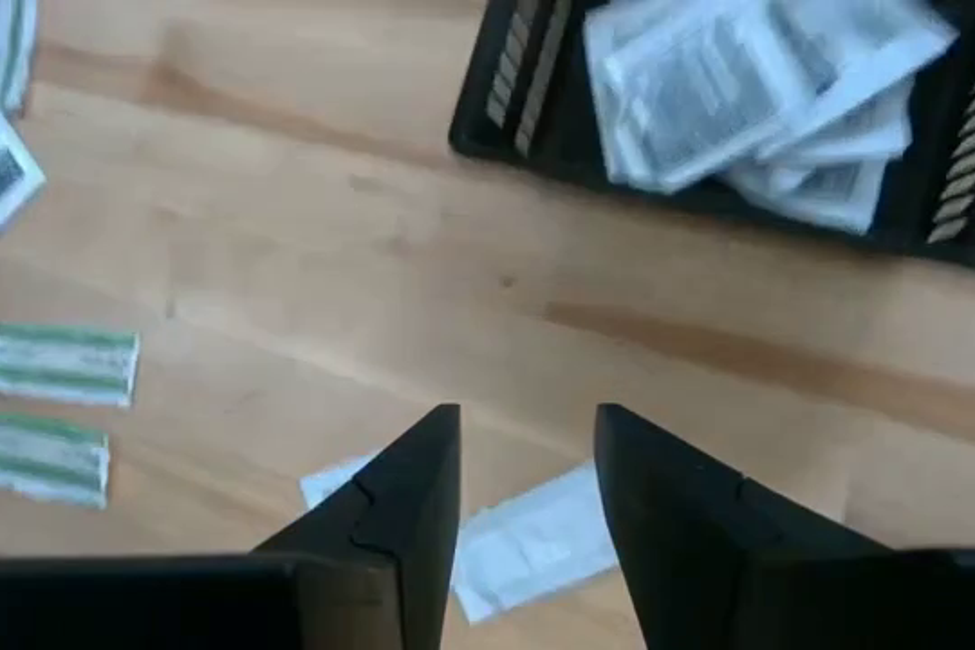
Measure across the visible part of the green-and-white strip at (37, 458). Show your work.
Physical size ≈ 3.6 cm
Opposite edges: (32, 496), (44, 420)
Apparent size = sqrt((44 - 32)^2 + (496 - 420)^2) = 77 px
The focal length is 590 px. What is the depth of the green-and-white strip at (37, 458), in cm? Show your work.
Distance = focal length * physical size / apparent size = 590 * 3.6 / 77 = 27.6 cm
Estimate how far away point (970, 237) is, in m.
0.153
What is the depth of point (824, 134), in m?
0.174
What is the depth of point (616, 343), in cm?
20.8
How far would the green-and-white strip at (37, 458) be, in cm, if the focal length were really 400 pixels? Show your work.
Distance = focal length * physical size / apparent size = 400 * 3.6 / 77 = 18.7 cm
